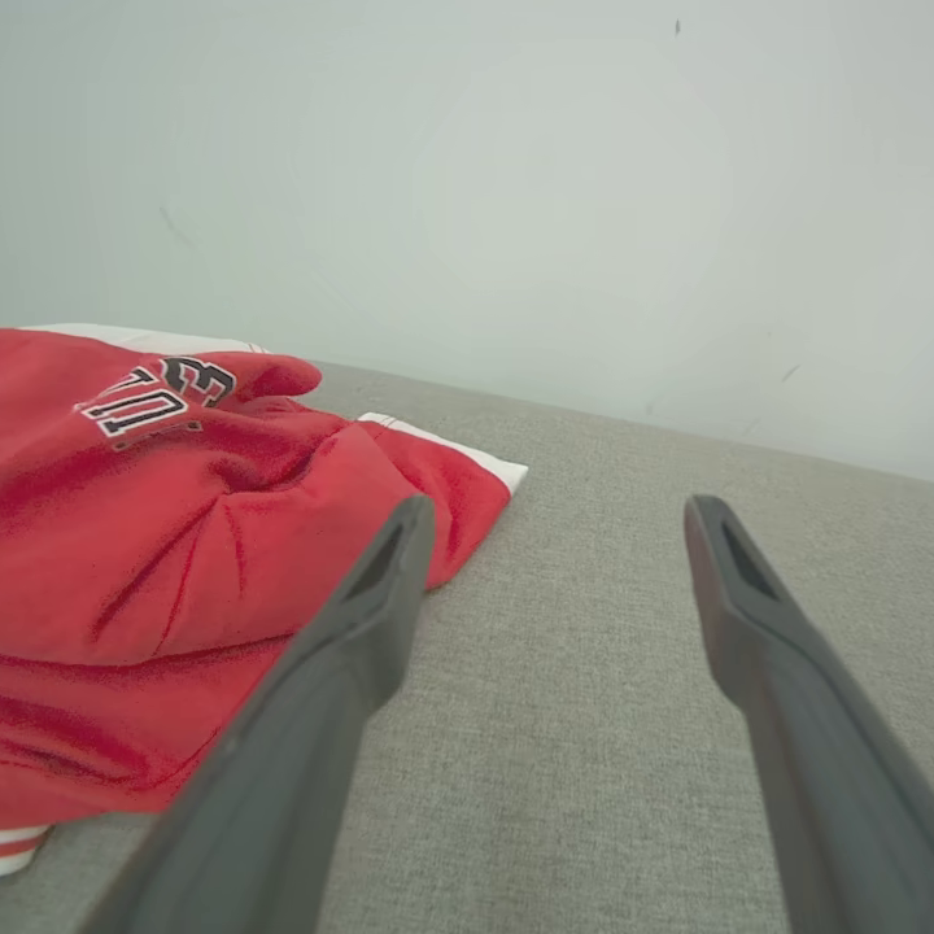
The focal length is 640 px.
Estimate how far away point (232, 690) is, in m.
0.18
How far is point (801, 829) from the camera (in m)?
0.06
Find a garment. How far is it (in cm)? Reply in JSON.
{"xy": [49, 516], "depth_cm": 15.8}
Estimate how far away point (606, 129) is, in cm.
49.3
